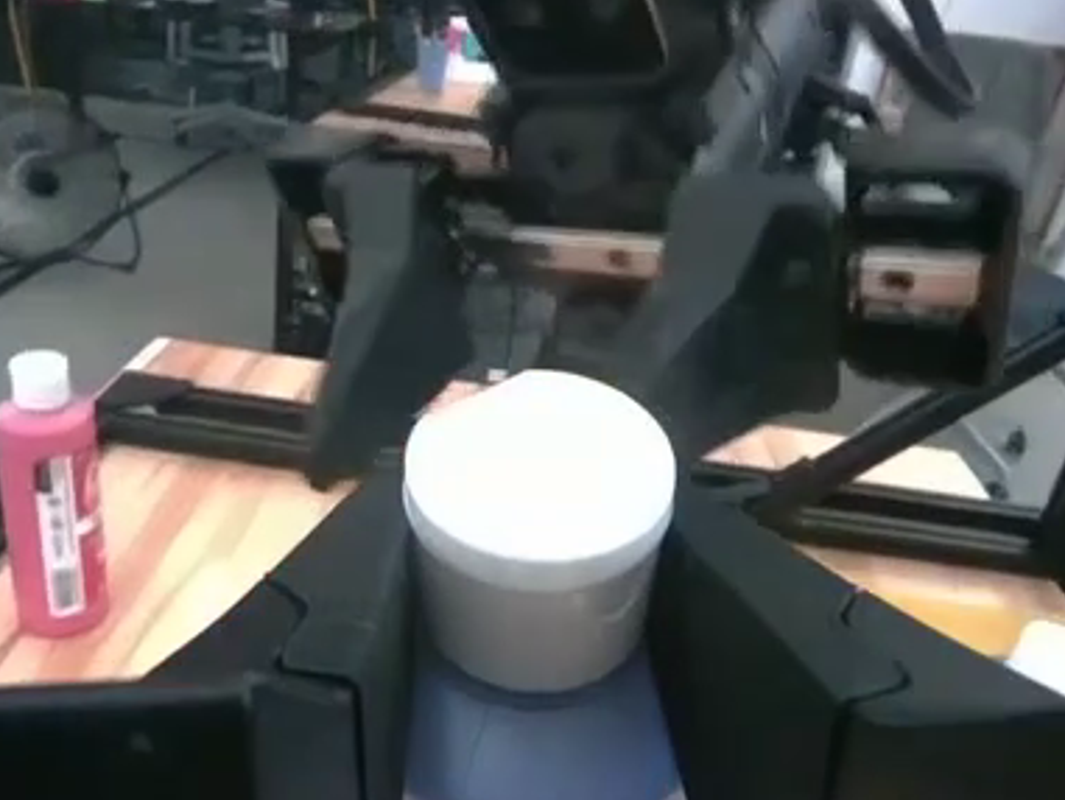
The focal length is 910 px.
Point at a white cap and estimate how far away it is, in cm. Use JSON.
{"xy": [538, 460], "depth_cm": 9.0}
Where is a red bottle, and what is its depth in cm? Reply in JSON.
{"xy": [48, 448], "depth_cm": 46.5}
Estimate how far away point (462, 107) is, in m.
2.077
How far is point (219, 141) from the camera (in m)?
4.732
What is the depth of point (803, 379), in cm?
19.5
